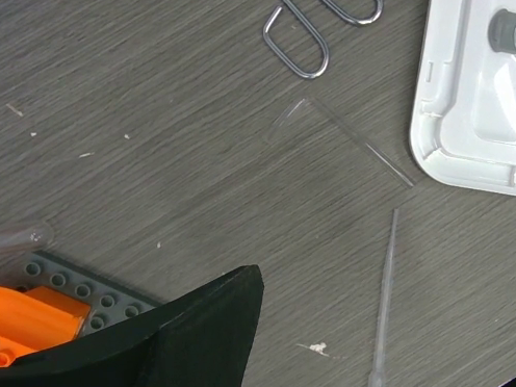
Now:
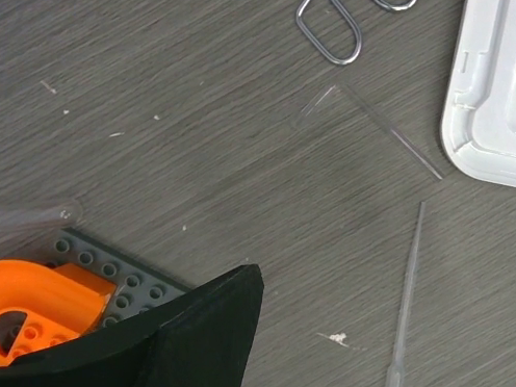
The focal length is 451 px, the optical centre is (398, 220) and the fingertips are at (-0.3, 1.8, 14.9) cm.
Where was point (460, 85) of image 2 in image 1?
[426, 94]
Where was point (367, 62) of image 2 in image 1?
[335, 75]
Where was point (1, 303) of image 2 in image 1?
out of view
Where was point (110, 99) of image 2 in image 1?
[79, 120]
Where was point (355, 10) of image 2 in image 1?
[321, 25]
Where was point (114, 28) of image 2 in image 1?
[81, 49]
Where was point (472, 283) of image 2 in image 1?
[448, 287]
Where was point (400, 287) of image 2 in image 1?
[378, 294]
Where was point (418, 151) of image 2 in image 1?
[389, 159]
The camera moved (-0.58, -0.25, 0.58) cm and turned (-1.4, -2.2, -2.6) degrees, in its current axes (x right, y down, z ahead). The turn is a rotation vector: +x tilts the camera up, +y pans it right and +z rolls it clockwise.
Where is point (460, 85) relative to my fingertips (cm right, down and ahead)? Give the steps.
Same point in image 1: (426, 94)
Lens distortion: small
With the camera's turn undone = (426, 94) rotated by (1.4, 2.2, 2.6) degrees = (450, 83)
Shift in x = 450 − 460 = -10 px
Pixels from centre = 450 − 398 = 52 px
Depth = (focal length × move right − pixels from centre × move ahead) / shift = (451 × (-0.58) − 52 × 0.58) / (-10) = (-261.58 − 30.16) / (-10) = -291.74 / (-10) = 29.2 cm
Right of the camera = (x − centre x) × depth / focal length = (460 − 398) × 29.2 / 451 = 4.0 cm
Down from the camera = (y − centre y) × depth / focal length = (85 − 220) × 29.2 / 451 = -8.7 cm
From the fingertips = (right, down, depth) − fingertips = (4.0, -8.7, 29.2) − (-0.3, 1.8, 14.9) = (4.3, -10.5, 14.3) cm
Between the fingers? no
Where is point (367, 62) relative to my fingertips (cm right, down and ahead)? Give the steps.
Same point in image 1: (335, 75)
Lens distortion: small
With the camera's turn undone = (335, 75) rotated by (1.4, 2.2, 2.6) degrees = (359, 61)
Shift in x = 359 − 367 = -8 px, too small to triangulate
Depth ≈ 29.2 cm
Right of the camera = (x − centre x) × depth / focal length = (367 − 398) × 29.2 / 451 = -2.0 cm
Down from the camera = (y − centre y) × depth / focal length = (62 − 220) × 29.2 / 451 = -10.2 cm
From the fingertips = (right, down, depth) − fingertips = (-2.0, -10.2, 29.2) − (-0.3, 1.8, 14.9) = (-1.7, -12.0, 14.3) cm
Between the fingers? no
